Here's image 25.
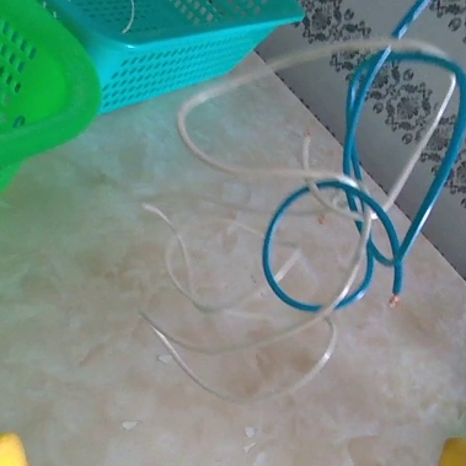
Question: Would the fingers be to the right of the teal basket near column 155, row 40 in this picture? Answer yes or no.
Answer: Yes.

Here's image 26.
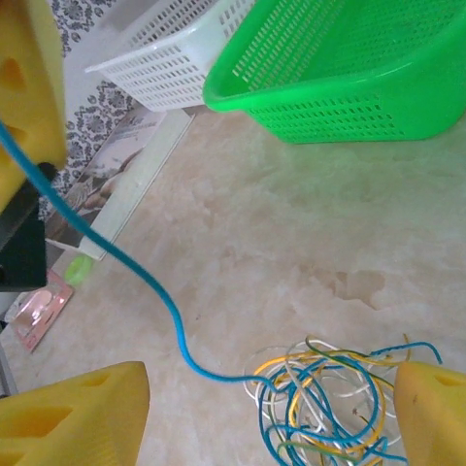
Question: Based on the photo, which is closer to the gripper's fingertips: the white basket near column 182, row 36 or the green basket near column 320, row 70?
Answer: white basket

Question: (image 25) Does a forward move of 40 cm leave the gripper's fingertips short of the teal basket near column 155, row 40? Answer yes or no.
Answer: No.

